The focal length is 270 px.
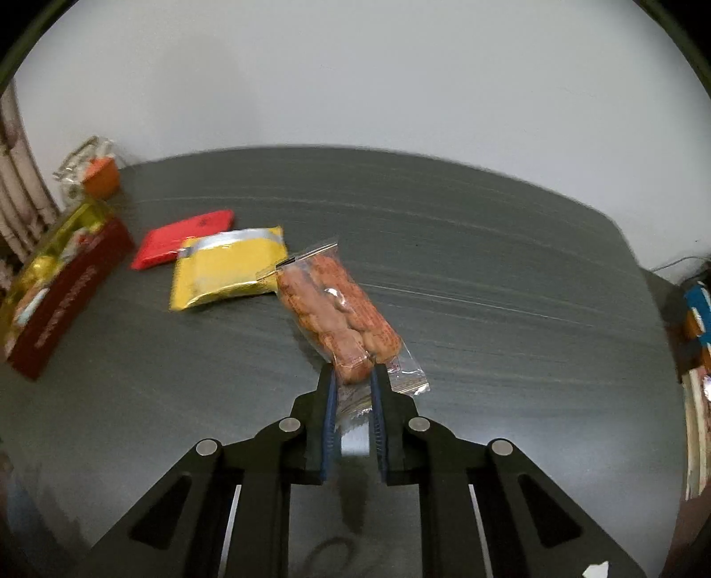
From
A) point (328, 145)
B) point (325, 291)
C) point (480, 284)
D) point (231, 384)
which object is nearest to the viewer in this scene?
point (325, 291)

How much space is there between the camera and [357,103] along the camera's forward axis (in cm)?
30.9

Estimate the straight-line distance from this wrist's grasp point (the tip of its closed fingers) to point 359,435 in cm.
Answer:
5.2

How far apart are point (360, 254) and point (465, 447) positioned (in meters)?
0.193

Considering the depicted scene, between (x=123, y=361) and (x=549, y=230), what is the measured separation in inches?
18.62

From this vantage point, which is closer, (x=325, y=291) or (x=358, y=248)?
(x=325, y=291)

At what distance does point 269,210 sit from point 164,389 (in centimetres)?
20.6

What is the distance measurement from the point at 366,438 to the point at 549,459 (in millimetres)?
135

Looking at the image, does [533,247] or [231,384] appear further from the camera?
[533,247]

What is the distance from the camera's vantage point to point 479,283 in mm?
220

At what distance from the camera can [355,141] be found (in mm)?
360

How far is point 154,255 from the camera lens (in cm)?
22.9

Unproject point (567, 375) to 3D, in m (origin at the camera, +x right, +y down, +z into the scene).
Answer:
(0.173, 0.060, 0.169)

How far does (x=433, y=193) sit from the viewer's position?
0.294 meters

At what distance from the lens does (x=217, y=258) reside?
0.685ft

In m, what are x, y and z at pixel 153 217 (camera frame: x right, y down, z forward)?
(-0.277, -0.115, 0.289)

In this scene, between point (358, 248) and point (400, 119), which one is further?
point (400, 119)

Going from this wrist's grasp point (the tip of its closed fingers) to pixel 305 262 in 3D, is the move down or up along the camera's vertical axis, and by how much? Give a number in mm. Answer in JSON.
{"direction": "up", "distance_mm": 57}

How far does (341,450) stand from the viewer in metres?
0.149

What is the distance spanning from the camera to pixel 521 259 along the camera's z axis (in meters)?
0.237

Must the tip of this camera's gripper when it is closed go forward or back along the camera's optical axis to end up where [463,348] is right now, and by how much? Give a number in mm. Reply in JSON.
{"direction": "forward", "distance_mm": 57}

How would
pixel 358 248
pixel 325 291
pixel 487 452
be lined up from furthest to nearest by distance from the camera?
pixel 358 248
pixel 325 291
pixel 487 452

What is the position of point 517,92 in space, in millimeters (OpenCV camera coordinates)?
(211, -273, 231)

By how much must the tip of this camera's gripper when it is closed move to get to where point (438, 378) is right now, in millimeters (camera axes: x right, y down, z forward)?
(55, 15, 46)

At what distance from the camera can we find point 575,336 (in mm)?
188

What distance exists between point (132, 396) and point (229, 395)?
0.316ft

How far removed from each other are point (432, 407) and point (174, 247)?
27.2cm
